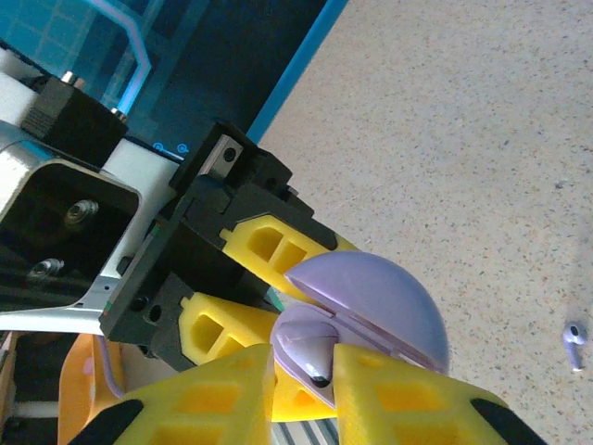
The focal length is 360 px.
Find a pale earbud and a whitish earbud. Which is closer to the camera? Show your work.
Pale earbud: at (308, 340), depth ≈ 9.7 cm
Whitish earbud: at (575, 334), depth ≈ 24.6 cm
Depths: 9.7 < 24.6
Answer: pale earbud
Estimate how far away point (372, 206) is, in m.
0.43
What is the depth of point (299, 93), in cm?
62.0
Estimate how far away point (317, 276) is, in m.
0.09
